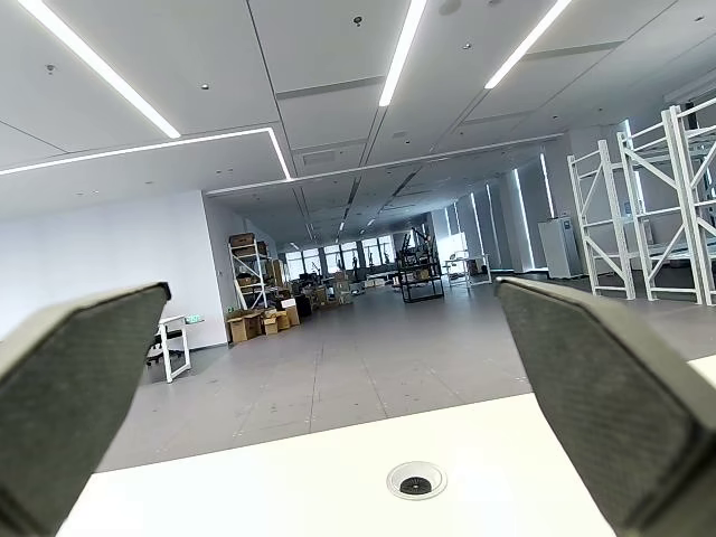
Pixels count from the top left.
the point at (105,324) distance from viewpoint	2.7 inches
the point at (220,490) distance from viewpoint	16.2 inches
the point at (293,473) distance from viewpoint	16.5 inches
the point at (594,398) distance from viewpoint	2.4 inches
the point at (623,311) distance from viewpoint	2.3 inches
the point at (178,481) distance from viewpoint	17.4 inches
